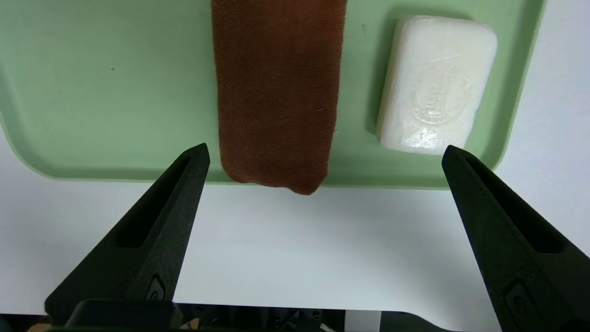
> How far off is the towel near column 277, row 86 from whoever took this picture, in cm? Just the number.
17.2
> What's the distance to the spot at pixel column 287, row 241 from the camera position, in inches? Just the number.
10.8
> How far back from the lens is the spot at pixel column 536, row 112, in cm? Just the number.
22.2
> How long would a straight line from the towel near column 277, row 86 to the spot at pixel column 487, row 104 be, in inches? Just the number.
6.2
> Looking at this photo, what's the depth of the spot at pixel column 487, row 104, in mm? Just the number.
220
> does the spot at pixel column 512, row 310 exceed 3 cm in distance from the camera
Yes
